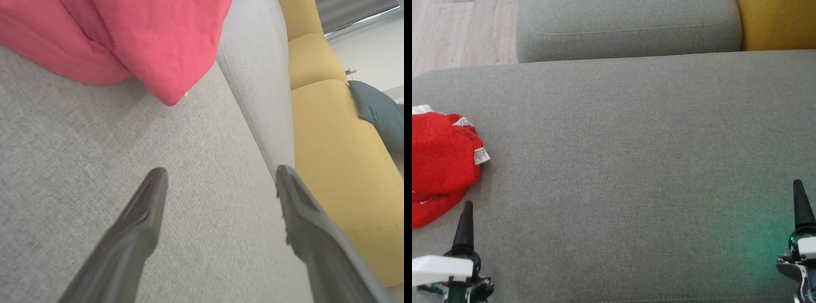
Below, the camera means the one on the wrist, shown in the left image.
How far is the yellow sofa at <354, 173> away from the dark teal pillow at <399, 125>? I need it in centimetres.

around 49.4 centimetres

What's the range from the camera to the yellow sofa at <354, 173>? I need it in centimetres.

around 87.2 centimetres

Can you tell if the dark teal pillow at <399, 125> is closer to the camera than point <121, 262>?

no

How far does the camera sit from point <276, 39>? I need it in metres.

around 1.308 metres

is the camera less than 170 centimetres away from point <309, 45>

no

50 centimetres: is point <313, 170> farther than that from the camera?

yes

